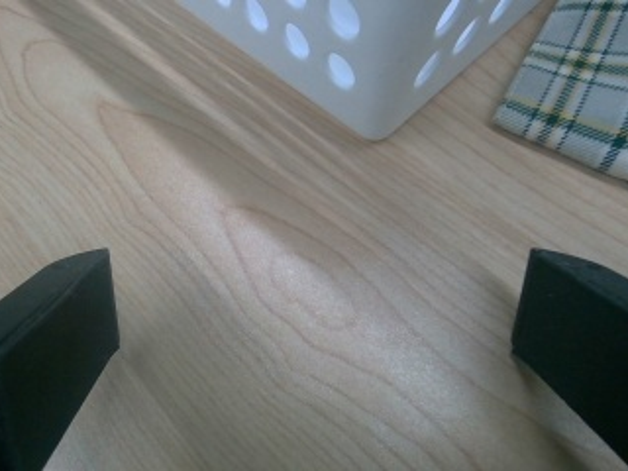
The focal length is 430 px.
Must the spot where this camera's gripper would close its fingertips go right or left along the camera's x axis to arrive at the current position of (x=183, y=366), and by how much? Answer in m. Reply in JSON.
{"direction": "left", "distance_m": 0.030}

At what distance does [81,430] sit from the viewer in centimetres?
9.3

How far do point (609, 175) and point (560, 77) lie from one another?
0.030 m

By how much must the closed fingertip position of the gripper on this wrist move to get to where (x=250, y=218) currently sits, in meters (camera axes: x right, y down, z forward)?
(-0.016, -0.011, 0.001)

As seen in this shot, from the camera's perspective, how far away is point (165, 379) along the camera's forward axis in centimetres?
9.7

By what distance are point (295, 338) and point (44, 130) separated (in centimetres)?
10.1

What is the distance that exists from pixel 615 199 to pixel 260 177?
0.092 m

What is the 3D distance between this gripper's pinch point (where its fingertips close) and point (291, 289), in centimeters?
1.1

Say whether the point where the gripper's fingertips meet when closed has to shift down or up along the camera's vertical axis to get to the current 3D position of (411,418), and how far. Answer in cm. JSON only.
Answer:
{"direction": "down", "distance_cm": 3.3}

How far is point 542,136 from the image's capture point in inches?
4.66

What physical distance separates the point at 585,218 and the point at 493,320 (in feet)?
0.123

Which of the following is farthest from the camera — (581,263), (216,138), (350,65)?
(216,138)

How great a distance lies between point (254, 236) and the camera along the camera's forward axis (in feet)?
0.366

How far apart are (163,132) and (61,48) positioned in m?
0.056

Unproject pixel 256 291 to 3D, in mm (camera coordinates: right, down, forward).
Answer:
(-15, 14, 106)

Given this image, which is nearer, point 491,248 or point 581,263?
point 581,263

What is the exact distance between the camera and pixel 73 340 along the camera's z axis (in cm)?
6.8

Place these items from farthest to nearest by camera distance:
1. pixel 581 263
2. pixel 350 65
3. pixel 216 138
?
pixel 216 138 → pixel 350 65 → pixel 581 263

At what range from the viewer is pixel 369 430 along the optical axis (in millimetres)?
93

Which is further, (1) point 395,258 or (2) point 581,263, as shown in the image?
(1) point 395,258

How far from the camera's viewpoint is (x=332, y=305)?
104 millimetres

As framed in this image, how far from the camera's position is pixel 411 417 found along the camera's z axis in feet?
0.311

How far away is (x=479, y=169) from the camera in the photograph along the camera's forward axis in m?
0.119

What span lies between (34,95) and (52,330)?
10.5 centimetres

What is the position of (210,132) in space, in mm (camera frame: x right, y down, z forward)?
(-31, -31, 125)

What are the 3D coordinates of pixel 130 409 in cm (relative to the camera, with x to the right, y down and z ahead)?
(-4.2, 4.0, 9.5)

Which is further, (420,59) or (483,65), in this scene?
(483,65)
